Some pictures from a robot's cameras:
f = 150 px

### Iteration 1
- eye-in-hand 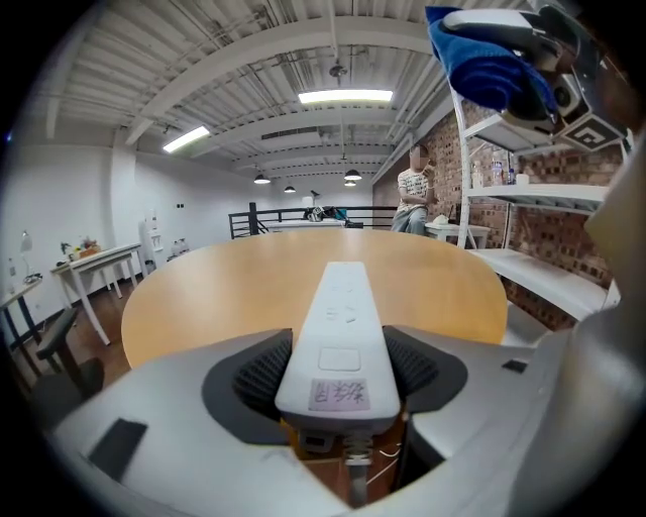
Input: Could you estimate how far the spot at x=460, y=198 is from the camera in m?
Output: 1.58 m
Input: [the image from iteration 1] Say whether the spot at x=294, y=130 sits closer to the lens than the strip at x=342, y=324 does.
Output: no

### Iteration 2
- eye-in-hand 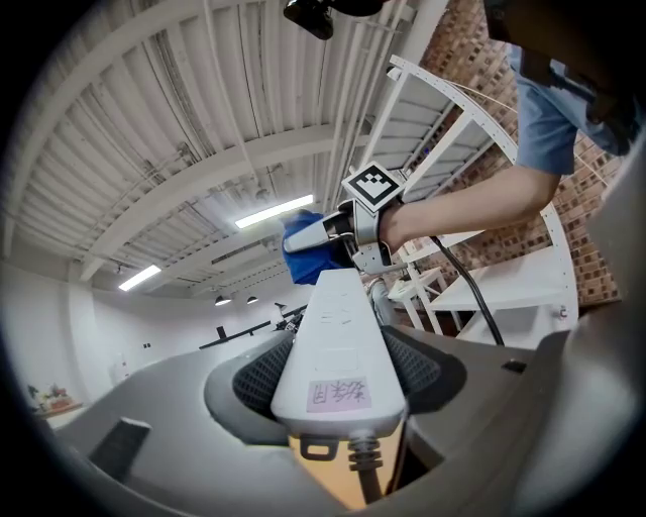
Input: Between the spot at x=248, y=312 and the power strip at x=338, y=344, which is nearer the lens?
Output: the power strip at x=338, y=344
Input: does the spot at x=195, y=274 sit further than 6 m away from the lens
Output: no
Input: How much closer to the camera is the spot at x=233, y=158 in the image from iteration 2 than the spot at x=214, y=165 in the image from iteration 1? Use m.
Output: 1.87 m
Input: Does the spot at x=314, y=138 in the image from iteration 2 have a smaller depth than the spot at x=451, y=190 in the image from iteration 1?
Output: yes
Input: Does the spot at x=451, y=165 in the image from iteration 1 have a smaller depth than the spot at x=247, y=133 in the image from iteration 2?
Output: no
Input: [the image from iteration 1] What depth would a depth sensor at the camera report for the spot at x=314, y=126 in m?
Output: 2.61 m
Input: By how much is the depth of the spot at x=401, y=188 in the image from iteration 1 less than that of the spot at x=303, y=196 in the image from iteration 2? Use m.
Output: 0.57 m
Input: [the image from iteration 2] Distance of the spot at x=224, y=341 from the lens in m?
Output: 2.49 m
